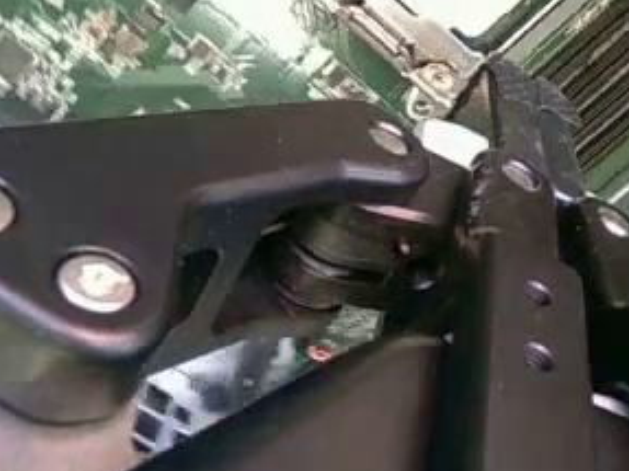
more remote of the point at (549,257) and the point at (603,31) = The point at (603,31).
deeper of the point at (555,110) and the point at (75,437) = The point at (555,110).
3D distance between the point at (75,437) and the point at (540,182) = 7.3 cm.
estimated depth of the point at (12,355) = 7.0 cm.
